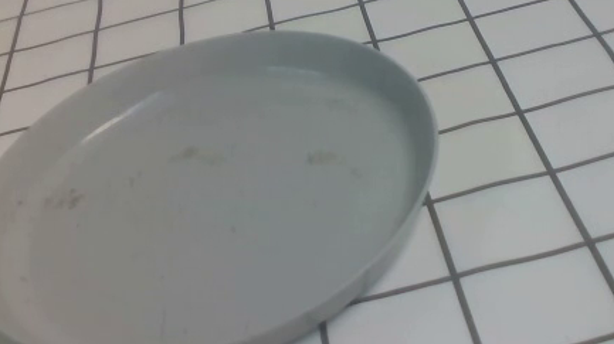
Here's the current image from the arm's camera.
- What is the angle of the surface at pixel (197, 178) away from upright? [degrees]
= 89
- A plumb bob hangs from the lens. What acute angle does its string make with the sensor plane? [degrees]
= 40
